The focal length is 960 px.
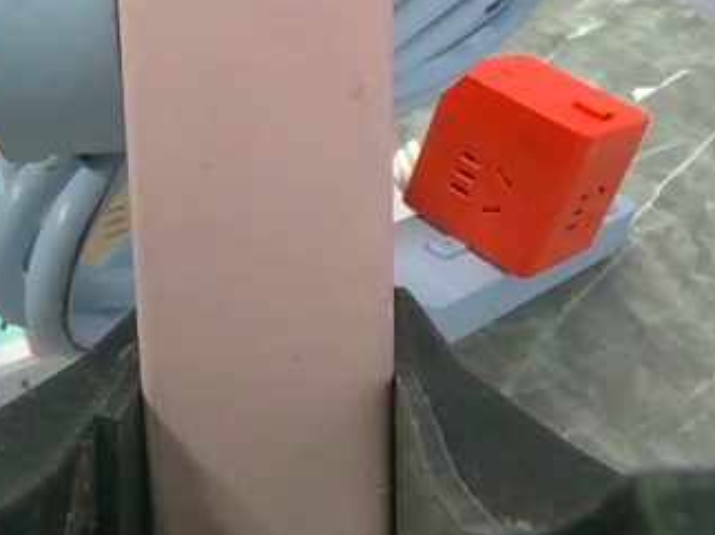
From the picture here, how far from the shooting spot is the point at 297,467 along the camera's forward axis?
105mm

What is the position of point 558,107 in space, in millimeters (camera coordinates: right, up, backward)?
(72, 58, -344)

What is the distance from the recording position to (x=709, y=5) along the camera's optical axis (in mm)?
585

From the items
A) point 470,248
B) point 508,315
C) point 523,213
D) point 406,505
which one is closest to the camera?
point 406,505

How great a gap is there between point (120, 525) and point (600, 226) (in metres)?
0.33

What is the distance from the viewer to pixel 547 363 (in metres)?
0.42

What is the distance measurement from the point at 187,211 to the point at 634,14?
542 mm

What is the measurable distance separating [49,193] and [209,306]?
65mm

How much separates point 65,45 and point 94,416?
1.50 inches

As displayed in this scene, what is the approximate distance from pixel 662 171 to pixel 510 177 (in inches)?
6.81

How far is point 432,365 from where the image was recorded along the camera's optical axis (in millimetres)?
108

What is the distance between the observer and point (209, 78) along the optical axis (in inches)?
3.66

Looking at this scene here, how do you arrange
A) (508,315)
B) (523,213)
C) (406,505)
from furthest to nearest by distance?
(508,315), (523,213), (406,505)

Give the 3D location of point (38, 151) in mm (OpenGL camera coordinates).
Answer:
(-37, 13, -109)

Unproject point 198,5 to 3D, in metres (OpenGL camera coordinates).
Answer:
(-0.015, 0.025, -0.091)

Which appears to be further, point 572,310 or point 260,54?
point 572,310

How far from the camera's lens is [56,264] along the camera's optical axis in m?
0.16

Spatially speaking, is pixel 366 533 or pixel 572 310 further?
pixel 572 310

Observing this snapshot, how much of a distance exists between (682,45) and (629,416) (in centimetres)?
26.2

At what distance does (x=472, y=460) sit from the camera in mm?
83

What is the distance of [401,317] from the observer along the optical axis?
0.13 metres

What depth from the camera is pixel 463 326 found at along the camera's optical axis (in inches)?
15.54

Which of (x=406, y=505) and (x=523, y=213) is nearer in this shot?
(x=406, y=505)
